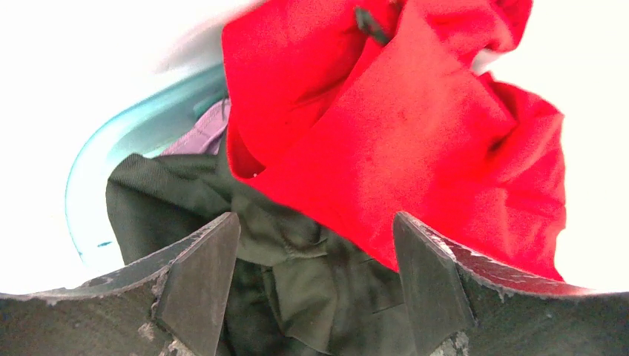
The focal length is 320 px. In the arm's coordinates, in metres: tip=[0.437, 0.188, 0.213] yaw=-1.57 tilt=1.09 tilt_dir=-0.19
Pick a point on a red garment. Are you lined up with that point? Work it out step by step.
Red garment: pixel (415, 126)
Spot straight below the gripper: (272, 226)
Error right in the image ≈ 0.085 m
Error up in the image ≈ 0.065 m
Image right, in the arm's axes = (cos(yaw), sin(yaw)) = (cos(-1.57), sin(-1.57)) = (0.001, -1.000)
Image up, in the arm's axes = (-sin(yaw), cos(yaw)) = (1.000, 0.001)
Move = error right × image right + error up × image up = 0.085 × (0.001, -1.000) + 0.065 × (1.000, 0.001) = (0.065, -0.085) m
Target = tip + move = (0.437, 0.188) + (0.065, -0.085) = (0.502, 0.103) m
Length of the move = √(0.065² + (-0.085)²) = 0.107 m
Lined up (within 0.02 m)? 0.107 ≥ 0.02, so no
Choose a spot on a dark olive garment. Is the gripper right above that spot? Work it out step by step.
Dark olive garment: pixel (170, 185)
Spot straight below the gripper: (272, 226)
Error right in the image ≈ -0.073 m
Error up in the image ≈ 0.032 m
Image right, in the arm's axes = (cos(yaw), sin(yaw)) = (cos(-1.57), sin(-1.57)) = (0.001, -1.000)
Image up, in the arm's axes = (-sin(yaw), cos(yaw)) = (1.000, 0.001)
Move = error right × image right + error up × image up = -0.073 × (0.001, -1.000) + 0.032 × (1.000, 0.001) = (0.032, 0.073) m
Target = tip + move = (0.437, 0.188) + (0.032, 0.073) = (0.469, 0.261) m
Length of the move = √(0.032² + 0.073²) = 0.080 m
Lined up (within 0.02 m)? 0.080 ≥ 0.02, so no
